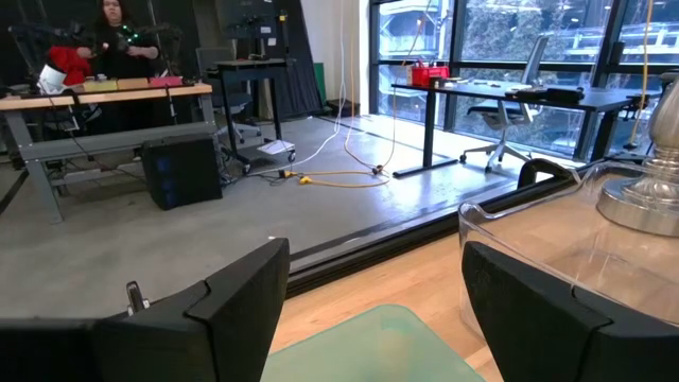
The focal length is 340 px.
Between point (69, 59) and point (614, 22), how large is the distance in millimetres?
4037

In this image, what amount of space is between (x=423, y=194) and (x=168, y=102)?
2046mm

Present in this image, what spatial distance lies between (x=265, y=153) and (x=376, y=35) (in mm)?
2668

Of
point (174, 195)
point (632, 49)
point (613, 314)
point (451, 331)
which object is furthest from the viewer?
point (632, 49)

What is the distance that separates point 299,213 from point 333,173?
831mm

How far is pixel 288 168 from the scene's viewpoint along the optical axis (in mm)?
3306

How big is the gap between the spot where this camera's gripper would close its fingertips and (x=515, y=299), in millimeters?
43

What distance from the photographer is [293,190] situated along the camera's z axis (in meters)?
2.839

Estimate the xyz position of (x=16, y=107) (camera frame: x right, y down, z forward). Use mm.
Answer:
(-1838, -490, 1916)

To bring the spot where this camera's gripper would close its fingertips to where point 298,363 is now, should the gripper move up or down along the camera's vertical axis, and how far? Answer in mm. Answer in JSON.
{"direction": "down", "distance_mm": 85}

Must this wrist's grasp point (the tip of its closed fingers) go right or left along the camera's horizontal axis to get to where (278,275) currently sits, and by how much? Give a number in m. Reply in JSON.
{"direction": "left", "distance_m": 0.028}

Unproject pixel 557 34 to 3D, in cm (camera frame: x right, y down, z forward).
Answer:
(195.1, -145.4, 308.5)

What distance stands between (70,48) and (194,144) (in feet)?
3.217

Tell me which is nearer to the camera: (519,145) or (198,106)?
(198,106)

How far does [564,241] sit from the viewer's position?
1.431 feet

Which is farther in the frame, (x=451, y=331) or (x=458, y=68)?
(x=458, y=68)

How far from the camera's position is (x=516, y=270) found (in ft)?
0.269

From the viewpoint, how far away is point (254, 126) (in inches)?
151.93

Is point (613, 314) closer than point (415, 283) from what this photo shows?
Yes

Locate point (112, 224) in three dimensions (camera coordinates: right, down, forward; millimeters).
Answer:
(-1574, 204, 2332)

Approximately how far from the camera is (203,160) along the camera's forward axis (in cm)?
252.8

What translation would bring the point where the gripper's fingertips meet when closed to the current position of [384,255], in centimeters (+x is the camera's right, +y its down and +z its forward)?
(4.0, 5.4, 30.3)

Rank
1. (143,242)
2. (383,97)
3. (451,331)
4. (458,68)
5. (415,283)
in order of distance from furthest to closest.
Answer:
(383,97) > (458,68) > (143,242) > (415,283) > (451,331)

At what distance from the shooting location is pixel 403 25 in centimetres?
445.9

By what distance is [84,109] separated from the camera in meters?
2.353

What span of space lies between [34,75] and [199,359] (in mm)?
2999

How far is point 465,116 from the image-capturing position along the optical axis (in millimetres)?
4092
